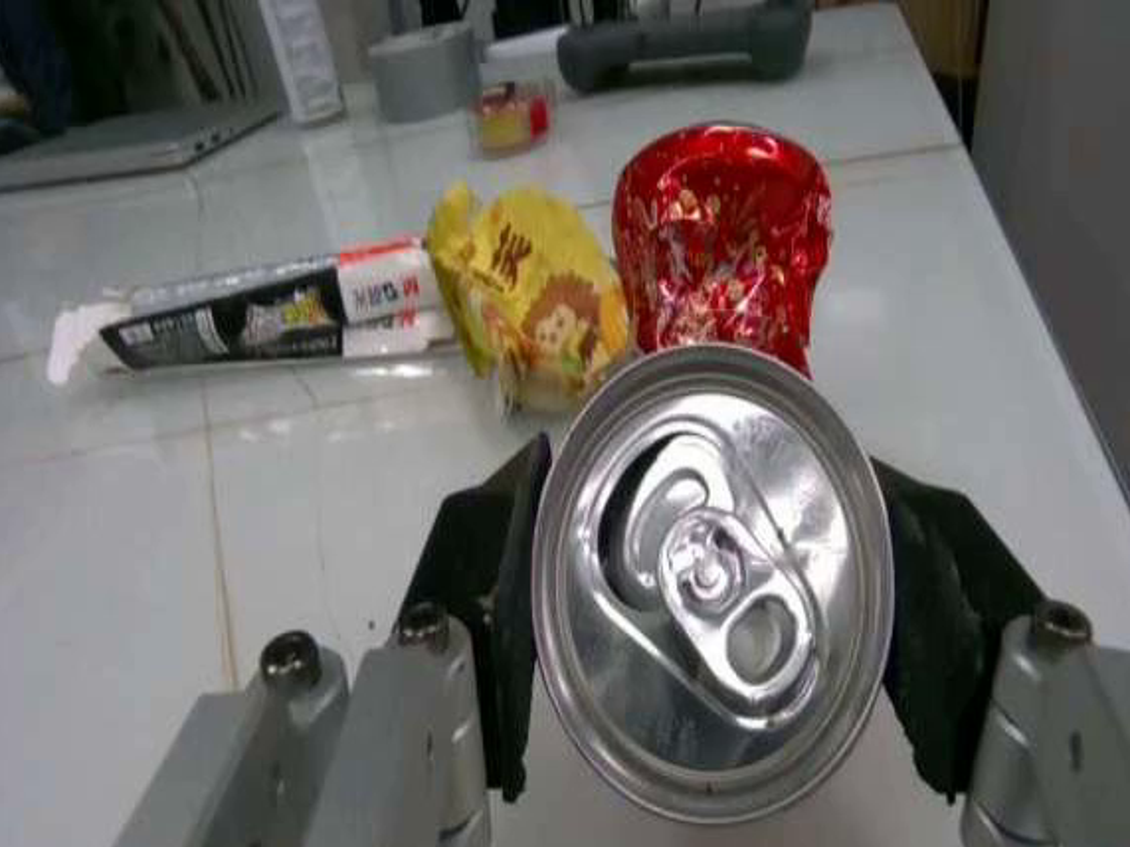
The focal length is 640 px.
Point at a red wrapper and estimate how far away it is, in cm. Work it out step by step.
Location: (721, 228)
Endpoints: (611, 225), (828, 259)
Apparent span = sqrt((828 - 611)**2 + (259 - 225)**2) = 220 px
Real span ~ 4.7 cm
Depth = focal length * real span / apparent span = 640 * 4.7 / 220 = 13.7 cm
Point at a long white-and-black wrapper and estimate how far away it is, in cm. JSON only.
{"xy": [252, 323], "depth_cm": 26.8}
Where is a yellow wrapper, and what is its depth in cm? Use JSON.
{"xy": [527, 297], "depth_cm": 23.0}
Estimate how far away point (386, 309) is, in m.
0.27
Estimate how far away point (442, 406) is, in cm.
23.5
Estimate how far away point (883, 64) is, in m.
0.46
